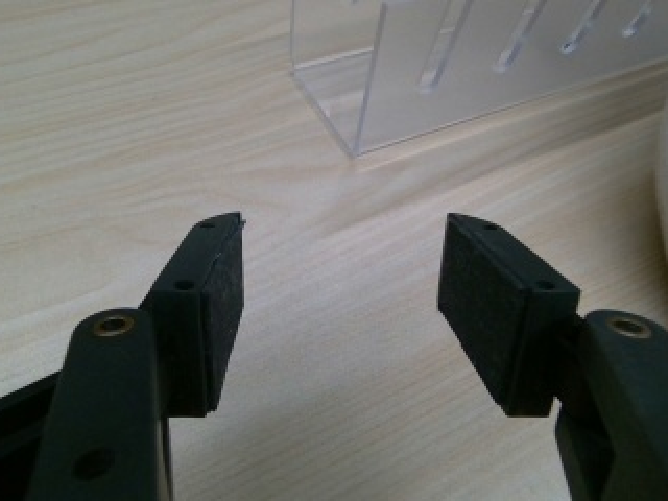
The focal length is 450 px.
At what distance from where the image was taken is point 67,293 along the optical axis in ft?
0.48

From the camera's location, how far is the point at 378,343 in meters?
0.15

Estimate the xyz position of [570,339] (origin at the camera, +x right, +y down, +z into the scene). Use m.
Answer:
(0.037, 0.014, 0.071)

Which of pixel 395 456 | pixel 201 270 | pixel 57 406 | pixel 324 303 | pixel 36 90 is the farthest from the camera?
pixel 36 90

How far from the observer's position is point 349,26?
22.0cm

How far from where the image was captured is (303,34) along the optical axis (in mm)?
210

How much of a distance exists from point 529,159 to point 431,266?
0.08m

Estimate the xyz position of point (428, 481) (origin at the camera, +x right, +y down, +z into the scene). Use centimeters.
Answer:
(2.7, 6.6, 13.0)

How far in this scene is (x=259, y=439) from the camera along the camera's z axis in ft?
0.43

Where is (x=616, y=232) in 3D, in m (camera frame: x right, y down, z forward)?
(0.116, -0.007, 0.191)

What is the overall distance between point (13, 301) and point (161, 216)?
0.06 m

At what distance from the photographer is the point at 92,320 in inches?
2.81

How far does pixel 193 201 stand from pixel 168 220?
13 mm

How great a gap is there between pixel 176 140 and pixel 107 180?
0.03 metres

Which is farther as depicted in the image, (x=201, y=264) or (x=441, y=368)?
(x=441, y=368)

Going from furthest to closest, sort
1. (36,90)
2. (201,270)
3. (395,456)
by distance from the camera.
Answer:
(36,90) > (395,456) > (201,270)

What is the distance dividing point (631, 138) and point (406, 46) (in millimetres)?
138

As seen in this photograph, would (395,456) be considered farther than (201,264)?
Yes

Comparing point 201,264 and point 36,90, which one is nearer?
point 201,264

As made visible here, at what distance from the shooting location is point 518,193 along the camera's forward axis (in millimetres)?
197

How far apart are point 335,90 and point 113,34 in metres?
0.12

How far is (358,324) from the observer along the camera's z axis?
15.5 cm

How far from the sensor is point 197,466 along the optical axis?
125mm
